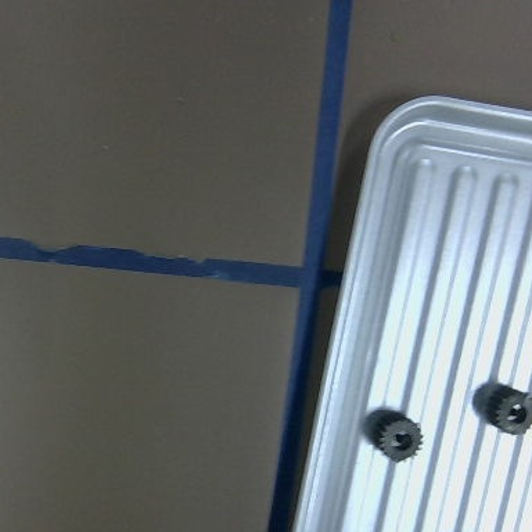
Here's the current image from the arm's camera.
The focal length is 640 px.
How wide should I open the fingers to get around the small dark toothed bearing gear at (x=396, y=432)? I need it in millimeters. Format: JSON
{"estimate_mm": 24}
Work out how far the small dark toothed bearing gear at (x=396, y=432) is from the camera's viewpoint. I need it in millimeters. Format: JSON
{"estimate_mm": 309}
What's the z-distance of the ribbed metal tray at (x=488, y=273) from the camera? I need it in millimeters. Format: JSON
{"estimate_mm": 312}
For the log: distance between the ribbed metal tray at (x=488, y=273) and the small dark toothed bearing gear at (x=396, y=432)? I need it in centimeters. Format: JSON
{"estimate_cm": 8.9}
